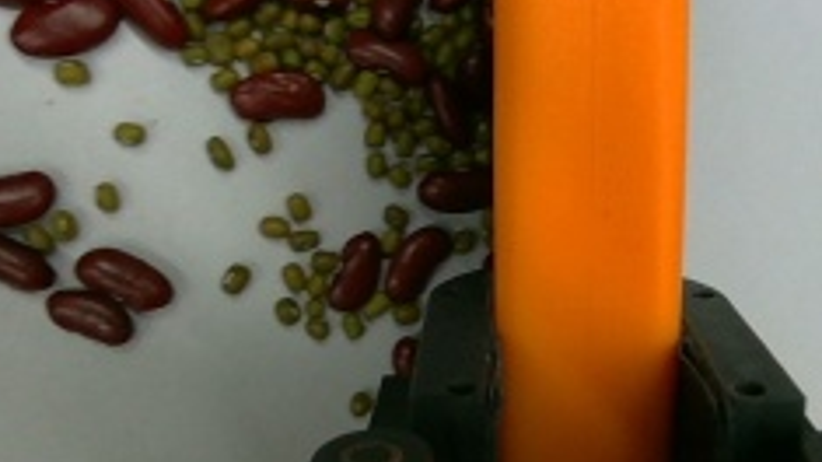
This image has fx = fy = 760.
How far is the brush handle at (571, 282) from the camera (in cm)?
8.2
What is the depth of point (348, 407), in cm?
14.6
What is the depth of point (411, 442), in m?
0.07
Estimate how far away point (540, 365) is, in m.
0.08
